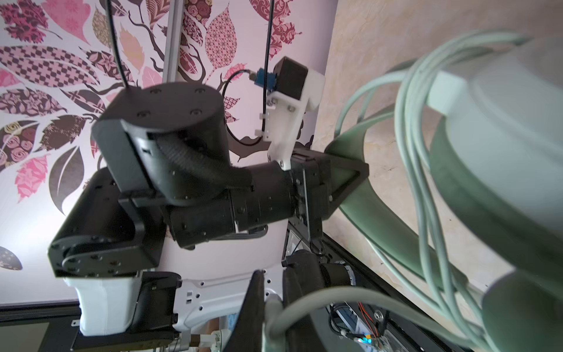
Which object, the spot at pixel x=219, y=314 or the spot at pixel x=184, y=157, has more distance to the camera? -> spot at pixel x=219, y=314
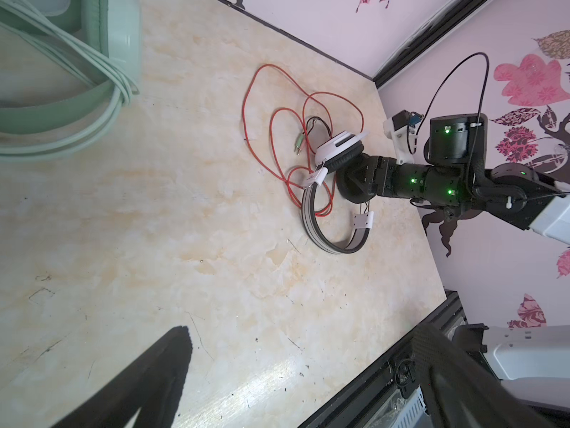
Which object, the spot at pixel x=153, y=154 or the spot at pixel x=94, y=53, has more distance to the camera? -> spot at pixel x=153, y=154
